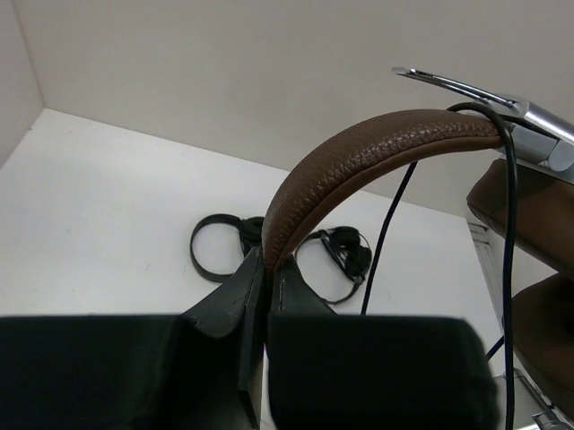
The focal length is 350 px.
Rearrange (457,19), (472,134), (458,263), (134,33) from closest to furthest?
(472,134) < (457,19) < (134,33) < (458,263)

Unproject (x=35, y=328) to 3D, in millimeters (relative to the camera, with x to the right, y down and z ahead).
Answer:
(-25, 11, 34)

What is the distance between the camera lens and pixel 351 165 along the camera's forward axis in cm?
10.1

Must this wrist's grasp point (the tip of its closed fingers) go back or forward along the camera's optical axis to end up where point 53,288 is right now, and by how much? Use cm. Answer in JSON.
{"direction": "forward", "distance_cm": 41.1}

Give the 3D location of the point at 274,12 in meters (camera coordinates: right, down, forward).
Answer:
(-0.020, -0.333, 0.565)

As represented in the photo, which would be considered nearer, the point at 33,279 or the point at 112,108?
the point at 33,279

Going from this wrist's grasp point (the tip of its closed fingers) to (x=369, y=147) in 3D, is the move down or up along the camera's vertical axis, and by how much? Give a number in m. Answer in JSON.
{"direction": "up", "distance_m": 0.037}

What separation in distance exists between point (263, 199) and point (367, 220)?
266 millimetres

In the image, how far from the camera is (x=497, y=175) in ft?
0.431

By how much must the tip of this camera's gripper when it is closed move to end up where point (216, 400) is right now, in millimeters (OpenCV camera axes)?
(-6, 14, -91)

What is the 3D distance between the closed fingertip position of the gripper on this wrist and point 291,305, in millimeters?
64

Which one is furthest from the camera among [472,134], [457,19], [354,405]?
[457,19]

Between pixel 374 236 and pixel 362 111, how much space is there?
29.9 cm

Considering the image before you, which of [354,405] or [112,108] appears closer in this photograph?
[354,405]

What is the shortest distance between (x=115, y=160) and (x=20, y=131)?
0.585 ft

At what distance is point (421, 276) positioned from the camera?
828mm

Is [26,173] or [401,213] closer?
[26,173]

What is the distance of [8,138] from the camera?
64.8 cm

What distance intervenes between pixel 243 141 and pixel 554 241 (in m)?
0.739

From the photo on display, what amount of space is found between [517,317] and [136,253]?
0.613 metres

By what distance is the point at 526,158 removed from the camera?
0.362ft

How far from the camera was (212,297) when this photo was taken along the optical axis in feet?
0.307

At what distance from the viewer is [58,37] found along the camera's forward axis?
620mm

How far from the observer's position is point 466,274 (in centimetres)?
88.1

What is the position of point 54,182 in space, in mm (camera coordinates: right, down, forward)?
(-442, -68, 663)

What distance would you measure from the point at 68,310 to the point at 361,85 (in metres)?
0.641

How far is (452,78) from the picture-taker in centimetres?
64.2
